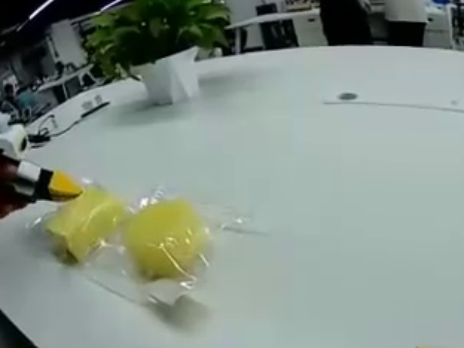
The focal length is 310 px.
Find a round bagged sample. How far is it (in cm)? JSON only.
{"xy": [167, 235], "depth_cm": 28.0}
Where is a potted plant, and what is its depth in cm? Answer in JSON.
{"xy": [147, 39], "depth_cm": 64.8}
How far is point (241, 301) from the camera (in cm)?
25.4
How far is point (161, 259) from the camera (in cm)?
28.1
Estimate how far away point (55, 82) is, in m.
4.652
